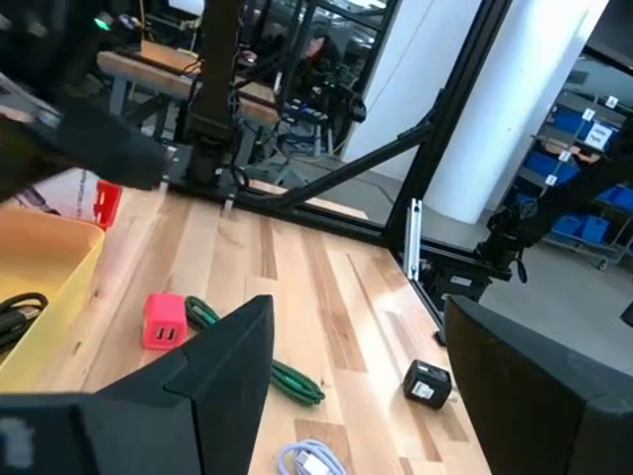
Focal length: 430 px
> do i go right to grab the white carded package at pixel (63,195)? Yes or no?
No.
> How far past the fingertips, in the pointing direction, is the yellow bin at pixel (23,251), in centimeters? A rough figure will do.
Roughly 27 cm.
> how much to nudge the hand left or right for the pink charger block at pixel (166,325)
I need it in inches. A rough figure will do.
Left by 6 in.
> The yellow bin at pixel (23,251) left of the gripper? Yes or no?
Yes.
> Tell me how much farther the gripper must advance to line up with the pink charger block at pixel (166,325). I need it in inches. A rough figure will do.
Roughly 9 in.
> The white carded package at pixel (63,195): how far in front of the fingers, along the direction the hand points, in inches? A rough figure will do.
Roughly 13 in.
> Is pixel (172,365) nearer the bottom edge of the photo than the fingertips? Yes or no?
Yes.
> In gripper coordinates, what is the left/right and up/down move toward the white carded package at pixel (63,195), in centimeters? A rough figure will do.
Left by 27 cm, down by 5 cm.
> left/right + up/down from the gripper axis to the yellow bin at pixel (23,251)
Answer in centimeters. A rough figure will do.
Left by 29 cm, down by 9 cm.
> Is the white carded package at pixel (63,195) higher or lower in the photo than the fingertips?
Higher.
